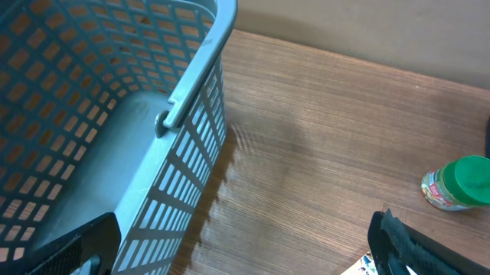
1. how far sideways is the bottle from the tool tip
Roughly is fine. Tell me briefly.
About 0.28 metres right, I think.
2. Along the approach axis, how far is the bottle ahead of the jaws? Roughly is fine. Tell me briefly.
0.20 metres.
